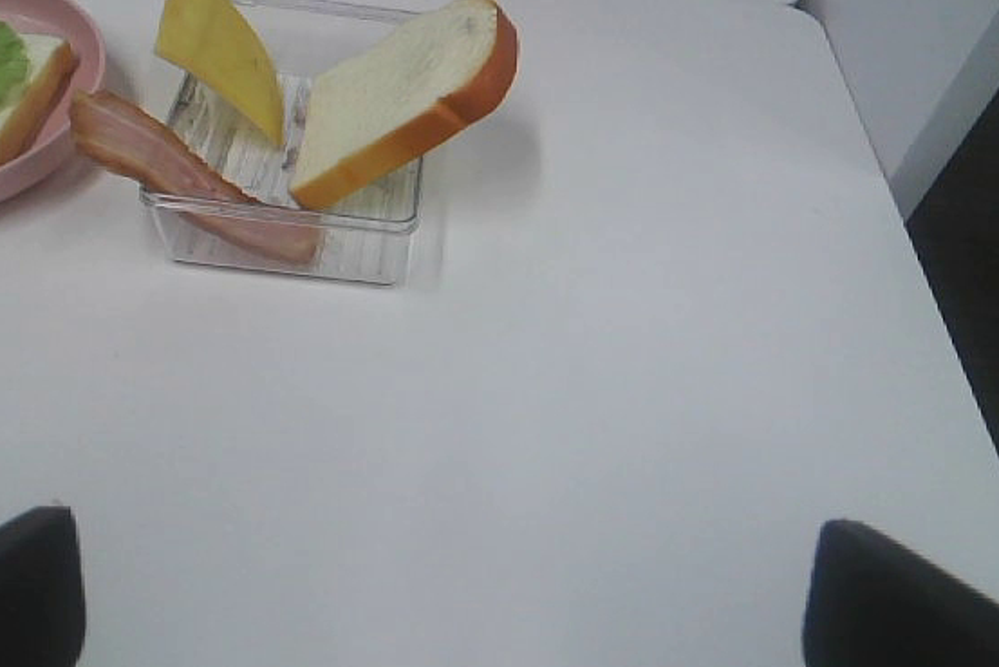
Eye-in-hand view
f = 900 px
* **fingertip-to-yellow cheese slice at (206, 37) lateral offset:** 4.9 inches to the left
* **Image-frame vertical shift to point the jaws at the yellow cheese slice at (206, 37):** Up
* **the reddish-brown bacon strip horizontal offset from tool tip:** 5.5 inches to the left
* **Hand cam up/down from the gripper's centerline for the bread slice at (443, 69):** Up
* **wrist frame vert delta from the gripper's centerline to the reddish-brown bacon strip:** 0.3 inches up
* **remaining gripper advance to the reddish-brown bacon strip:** 12.7 inches
